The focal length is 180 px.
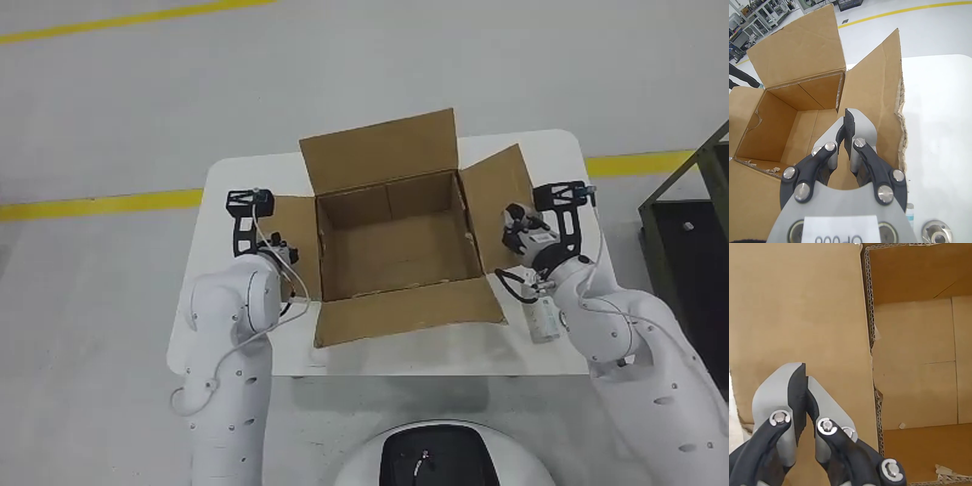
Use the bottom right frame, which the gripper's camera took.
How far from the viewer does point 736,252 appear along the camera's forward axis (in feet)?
0.483

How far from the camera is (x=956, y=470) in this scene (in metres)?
0.195

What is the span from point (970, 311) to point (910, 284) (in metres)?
0.153

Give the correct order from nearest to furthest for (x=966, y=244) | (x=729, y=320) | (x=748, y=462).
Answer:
(x=748, y=462), (x=729, y=320), (x=966, y=244)

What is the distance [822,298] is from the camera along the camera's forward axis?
0.547 ft

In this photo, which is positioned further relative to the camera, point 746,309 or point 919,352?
point 919,352

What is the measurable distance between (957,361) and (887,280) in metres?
0.199

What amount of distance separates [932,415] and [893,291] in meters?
0.219

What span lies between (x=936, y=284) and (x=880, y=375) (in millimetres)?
156

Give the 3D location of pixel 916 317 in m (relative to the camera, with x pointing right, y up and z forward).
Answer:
(0.112, 0.081, 0.351)

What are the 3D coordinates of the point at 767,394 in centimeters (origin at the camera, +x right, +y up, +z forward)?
(-4.5, -1.6, 9.1)

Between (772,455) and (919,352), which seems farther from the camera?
(919,352)

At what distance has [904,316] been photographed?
1.145 feet

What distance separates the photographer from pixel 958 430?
32.4 cm

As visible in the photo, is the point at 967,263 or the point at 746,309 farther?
the point at 967,263

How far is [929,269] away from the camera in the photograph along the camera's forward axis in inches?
9.67

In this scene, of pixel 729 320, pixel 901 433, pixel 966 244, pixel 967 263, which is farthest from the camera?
pixel 901 433

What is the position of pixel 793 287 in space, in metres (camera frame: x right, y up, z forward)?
(-0.051, 0.070, 0.160)

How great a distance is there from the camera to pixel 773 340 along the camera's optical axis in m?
0.153

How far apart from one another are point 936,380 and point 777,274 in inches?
12.11

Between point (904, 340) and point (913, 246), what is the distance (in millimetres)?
172

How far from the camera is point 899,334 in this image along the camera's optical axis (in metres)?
0.346

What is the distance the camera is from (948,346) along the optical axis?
0.357m
